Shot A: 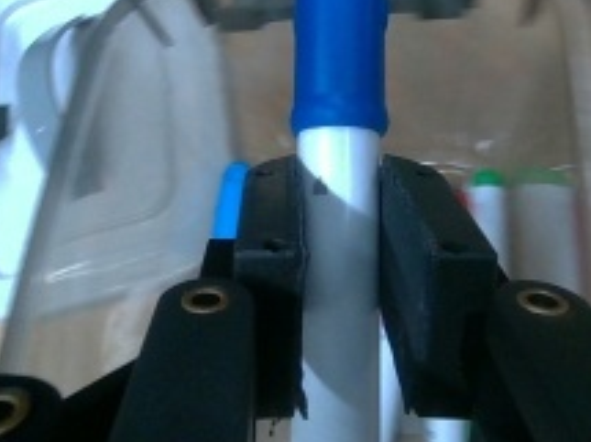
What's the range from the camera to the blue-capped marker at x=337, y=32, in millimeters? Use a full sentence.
From the lens, the blue-capped marker at x=337, y=32 is about 101 millimetres away.
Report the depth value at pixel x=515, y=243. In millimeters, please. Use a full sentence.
The distance between the camera and pixel x=515, y=243 comes out to 270 millimetres.
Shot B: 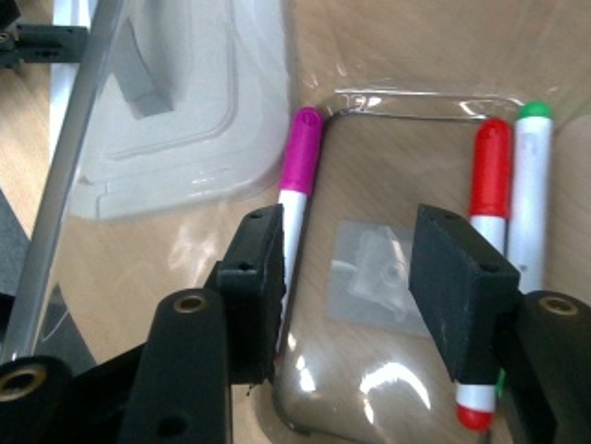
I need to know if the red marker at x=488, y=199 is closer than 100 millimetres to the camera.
No
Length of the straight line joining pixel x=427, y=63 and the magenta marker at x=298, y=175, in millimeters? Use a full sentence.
Going straight from pixel x=427, y=63 to the magenta marker at x=298, y=175 covers 93 millimetres.
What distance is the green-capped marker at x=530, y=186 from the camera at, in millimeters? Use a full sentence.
The scene depth at the green-capped marker at x=530, y=186 is 173 millimetres.
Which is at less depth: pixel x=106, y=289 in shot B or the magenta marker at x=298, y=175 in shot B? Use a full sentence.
For pixel x=106, y=289 in shot B versus the magenta marker at x=298, y=175 in shot B, closer to the camera is the magenta marker at x=298, y=175 in shot B.
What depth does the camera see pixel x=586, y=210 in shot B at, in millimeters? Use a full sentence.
The camera is separated from pixel x=586, y=210 in shot B by 180 millimetres.
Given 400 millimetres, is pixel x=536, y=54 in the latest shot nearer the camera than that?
Yes
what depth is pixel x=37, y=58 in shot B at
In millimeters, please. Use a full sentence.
From the look of it, pixel x=37, y=58 in shot B is 262 millimetres from the camera.
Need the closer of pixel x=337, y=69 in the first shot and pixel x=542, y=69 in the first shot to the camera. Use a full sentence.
Between pixel x=337, y=69 in the first shot and pixel x=542, y=69 in the first shot, the one more in the foreground is pixel x=337, y=69 in the first shot.
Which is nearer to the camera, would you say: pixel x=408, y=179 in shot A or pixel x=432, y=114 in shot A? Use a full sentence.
Looking at pixel x=408, y=179 in shot A and pixel x=432, y=114 in shot A, the camera sits closer to pixel x=408, y=179 in shot A.
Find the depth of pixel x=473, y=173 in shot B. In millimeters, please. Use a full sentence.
From the lens, pixel x=473, y=173 in shot B is about 184 millimetres away.
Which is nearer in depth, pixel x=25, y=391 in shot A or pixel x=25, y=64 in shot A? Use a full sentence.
Measured from the camera, the closer of pixel x=25, y=391 in shot A and pixel x=25, y=64 in shot A is pixel x=25, y=391 in shot A.
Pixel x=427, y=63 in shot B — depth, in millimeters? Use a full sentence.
Seen from the camera, pixel x=427, y=63 in shot B lies at a depth of 214 millimetres.
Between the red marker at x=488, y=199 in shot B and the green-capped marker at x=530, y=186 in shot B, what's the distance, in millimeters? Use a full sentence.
The distance from the red marker at x=488, y=199 in shot B to the green-capped marker at x=530, y=186 in shot B is 19 millimetres.
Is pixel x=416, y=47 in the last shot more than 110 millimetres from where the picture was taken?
Yes
